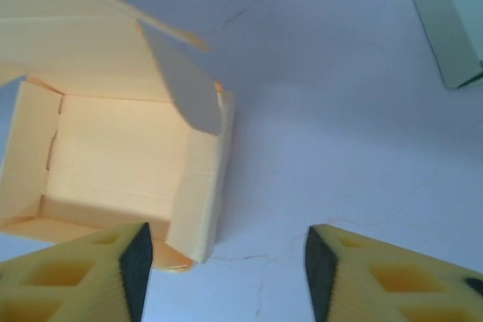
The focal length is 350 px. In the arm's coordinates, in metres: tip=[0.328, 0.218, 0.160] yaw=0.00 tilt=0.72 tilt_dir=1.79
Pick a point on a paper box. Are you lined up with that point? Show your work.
Paper box: at (118, 137)
Where the gripper would land, going straight down: (267, 214)
Gap right in the image ≈ -0.112 m
Gap up in the image ≈ 0.055 m
Image right, in the arm's axes = (cos(yaw), sin(yaw)) = (cos(0.00), sin(0.00)) = (1.000, 0.000)
Image up, in the arm's axes = (-sin(yaw), cos(yaw)) = (0.000, 1.000)
Move = gap right × image right + gap up × image up = -0.112 × (1.000, 0.000) + 0.055 × (0.000, 1.000) = (-0.112, 0.055) m
New position = tip + move = (0.328, 0.218) + (-0.112, 0.055) = (0.216, 0.273) m
Length of the move = √((-0.112)² + 0.055²) = 0.125 m
Lined up (within 0.02 m)? 0.125 ≥ 0.02, so no
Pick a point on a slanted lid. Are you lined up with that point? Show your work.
Slanted lid: at (21, 17)
Where the gripper would land, going straight down: (267, 214)
Gap right in the image ≈ -0.081 m
Gap up in the image ≈ 0.077 m
Image right, in the arm's axes = (cos(yaw), sin(yaw)) = (cos(0.00), sin(0.00)) = (1.000, 0.000)
Image up, in the arm's axes = (-sin(yaw), cos(yaw)) = (0.000, 1.000)
Move = gap right × image right + gap up × image up = -0.081 × (1.000, 0.000) + 0.077 × (0.000, 1.000) = (-0.081, 0.077) m
New position = tip + move = (0.328, 0.218) + (-0.081, 0.077) = (0.247, 0.295) m
Length of the move = √((-0.081)² + 0.077²) = 0.112 m
Lined up (within 0.02 m)? 0.112 ≥ 0.02, so no
